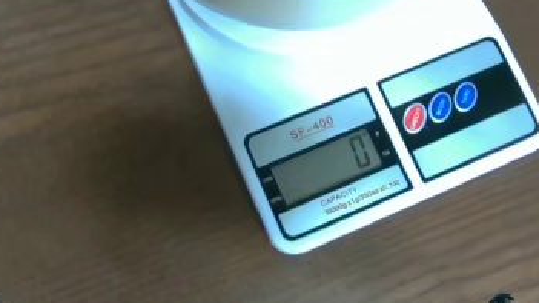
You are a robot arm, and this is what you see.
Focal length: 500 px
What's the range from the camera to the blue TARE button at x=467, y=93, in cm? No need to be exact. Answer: 25 cm
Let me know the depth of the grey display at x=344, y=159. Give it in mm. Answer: 243 mm
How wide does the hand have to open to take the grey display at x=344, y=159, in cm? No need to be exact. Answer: 2 cm
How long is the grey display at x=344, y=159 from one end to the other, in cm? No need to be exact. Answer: 5 cm
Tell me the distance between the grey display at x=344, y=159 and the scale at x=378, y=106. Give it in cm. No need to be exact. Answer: 3 cm
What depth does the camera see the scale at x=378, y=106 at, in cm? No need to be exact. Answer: 25 cm
